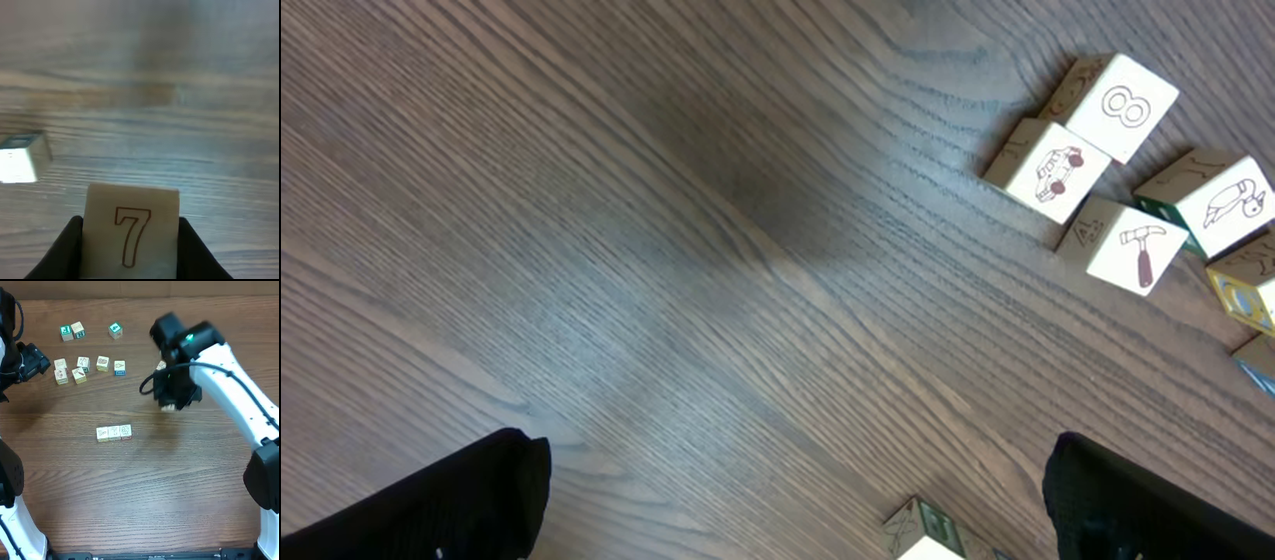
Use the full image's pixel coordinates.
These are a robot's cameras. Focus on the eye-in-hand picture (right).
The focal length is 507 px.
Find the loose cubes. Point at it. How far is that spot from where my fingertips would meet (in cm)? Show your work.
Where the fingertips would meet: at (774, 460), depth ≈ 9.5 cm
Loose cubes: at (1089, 149), depth ≈ 19.3 cm
Ahead = object depth − fingertip depth = 19.3 − 9.5 = 9.8 cm
Right of the fingertips ≈ 12.0 cm
Down from the fingertips ≈ -8.5 cm
Distance = √(ahead² + right² + down²) = √(9.8² + 12.0² + (-8.5)²) = 17.7 cm
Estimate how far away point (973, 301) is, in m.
0.249
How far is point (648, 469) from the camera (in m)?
0.290
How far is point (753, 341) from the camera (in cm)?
26.0
